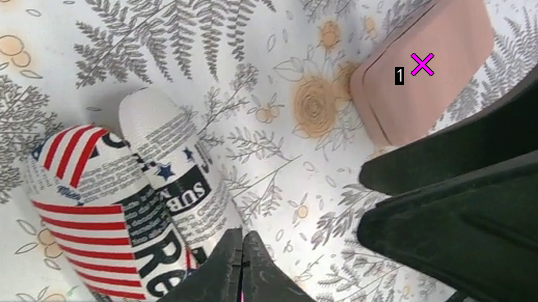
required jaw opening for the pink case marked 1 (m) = 0.077
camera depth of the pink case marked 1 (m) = 0.315
